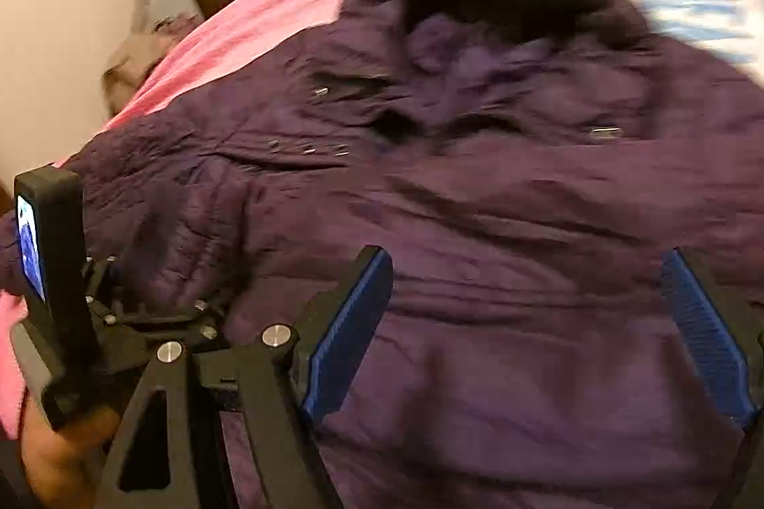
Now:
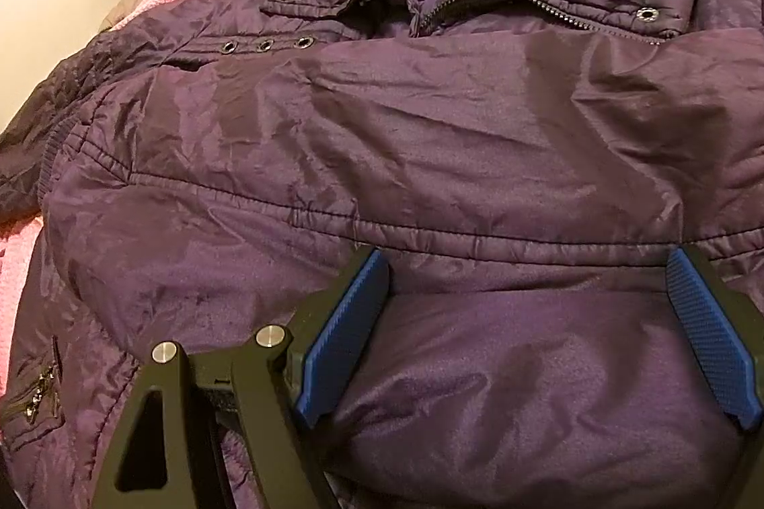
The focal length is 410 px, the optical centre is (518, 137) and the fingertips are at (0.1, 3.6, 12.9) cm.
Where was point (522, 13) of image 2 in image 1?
[512, 129]
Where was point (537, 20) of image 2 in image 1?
[523, 138]
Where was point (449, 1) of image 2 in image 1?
[454, 119]
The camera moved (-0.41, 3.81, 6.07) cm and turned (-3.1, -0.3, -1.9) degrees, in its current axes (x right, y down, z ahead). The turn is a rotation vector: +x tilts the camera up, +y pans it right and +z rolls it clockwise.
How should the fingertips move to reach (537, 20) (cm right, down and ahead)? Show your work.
Match in image 1: (523, 138)
Lens distortion: small
With the camera's turn undone = (523, 138) rotated by (3.1, 0.3, 1.9) degrees = (525, 116)
Disparity in y = 116 - 20 = 96 px
Pixels from centre = 116 - 137 = -21 px
Depth = (focal length · move down - pixels from centre · move ahead) / disparity = (410 · 3.81 - (-21) · 6.07) / 96 = (1562.1 - (-127.47)) / 96 = 1689.57 / 96 = 17.6 cm
Right of the camera ≈ 0.8 cm
Down from the camera ≈ -5.2 cm
From the fingertips = (right, down, depth) - fingertips = (0.8, -5.2, 17.6) - (0.1, 3.6, 12.9) = (0.7, -8.8, 4.7) cm
If I closed now, would that point be between the fingertips? no
